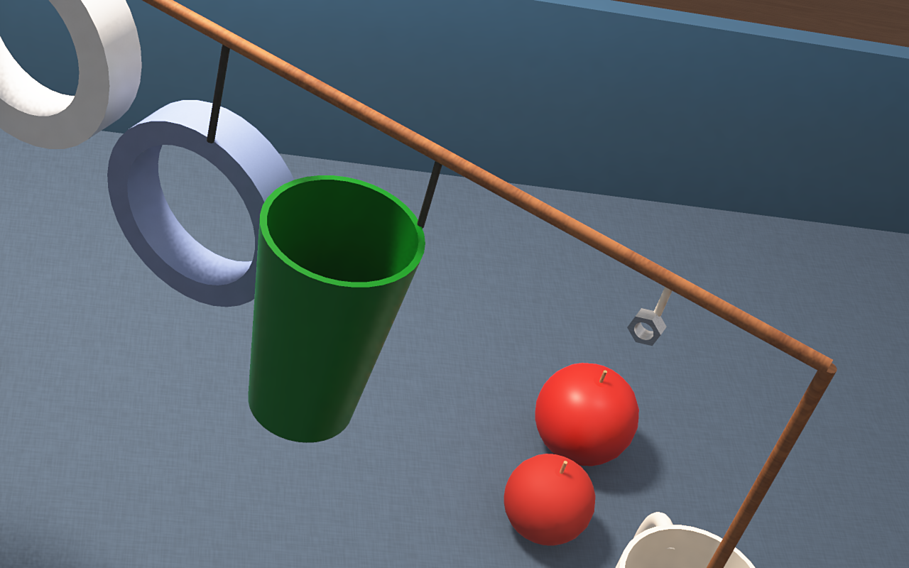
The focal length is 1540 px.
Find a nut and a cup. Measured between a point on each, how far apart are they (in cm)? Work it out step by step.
Nut: pixel (643, 333), depth ≈ 63.6 cm
Cup: pixel (321, 316), depth ≈ 64.3 cm
Gap in the image plane ≈ 13.4 cm
Depth gap = 64.3 - 63.6 = 0.7 cm
Total distance = √(gap in the image plane² + depth gap²) = √(13.4² + 0.7²) = 13.4 cm
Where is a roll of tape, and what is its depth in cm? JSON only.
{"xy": [155, 215], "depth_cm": 77.3}
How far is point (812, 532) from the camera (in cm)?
109.3
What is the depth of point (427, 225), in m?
1.242
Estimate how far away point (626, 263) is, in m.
0.622
